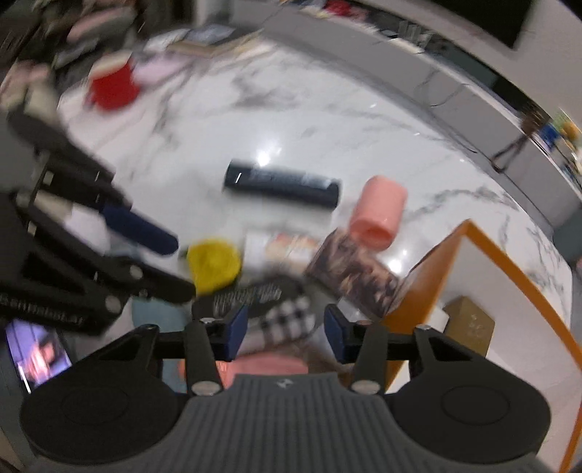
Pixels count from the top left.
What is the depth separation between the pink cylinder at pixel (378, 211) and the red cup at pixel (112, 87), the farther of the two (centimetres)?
7.1
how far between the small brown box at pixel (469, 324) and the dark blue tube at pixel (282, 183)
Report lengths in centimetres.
25.8
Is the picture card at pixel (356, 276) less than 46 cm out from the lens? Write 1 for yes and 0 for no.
1
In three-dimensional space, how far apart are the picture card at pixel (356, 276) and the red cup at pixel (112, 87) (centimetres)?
49.0
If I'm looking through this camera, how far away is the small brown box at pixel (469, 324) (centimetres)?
22.6
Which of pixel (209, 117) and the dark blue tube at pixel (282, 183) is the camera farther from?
pixel (209, 117)
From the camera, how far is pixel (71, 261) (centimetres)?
8.4
